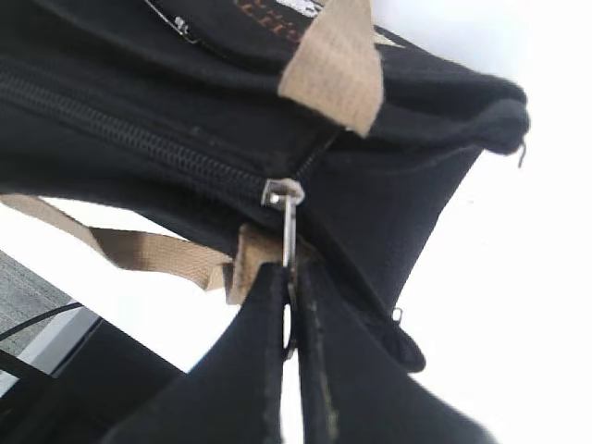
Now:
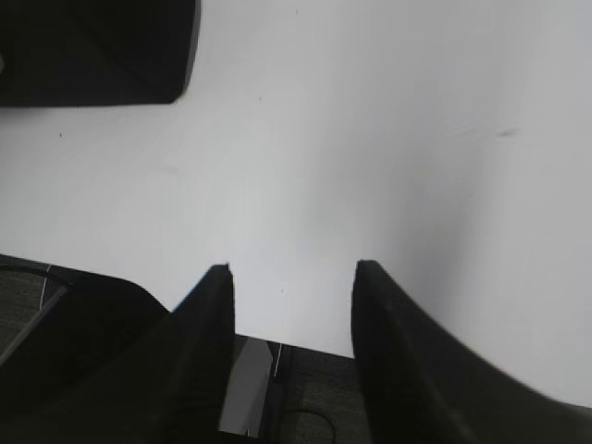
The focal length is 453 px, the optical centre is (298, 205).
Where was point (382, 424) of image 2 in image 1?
on the gripper
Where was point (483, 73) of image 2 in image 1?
out of view
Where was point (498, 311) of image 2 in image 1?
out of view
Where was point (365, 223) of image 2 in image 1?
out of view
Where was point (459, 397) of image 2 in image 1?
on the gripper
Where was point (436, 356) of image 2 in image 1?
on the gripper
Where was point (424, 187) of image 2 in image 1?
out of view
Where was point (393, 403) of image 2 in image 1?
on the gripper
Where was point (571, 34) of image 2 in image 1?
out of view
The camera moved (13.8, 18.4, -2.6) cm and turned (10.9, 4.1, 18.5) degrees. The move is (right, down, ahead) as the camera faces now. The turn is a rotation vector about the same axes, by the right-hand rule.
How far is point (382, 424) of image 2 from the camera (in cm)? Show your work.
In image 1: it moves with the camera, so can't triangulate
Depth by eye ≈ 9.3 cm
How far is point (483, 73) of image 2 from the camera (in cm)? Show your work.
In image 1: out of view, so can't triangulate
Depth by eye ≈ 30.9 cm
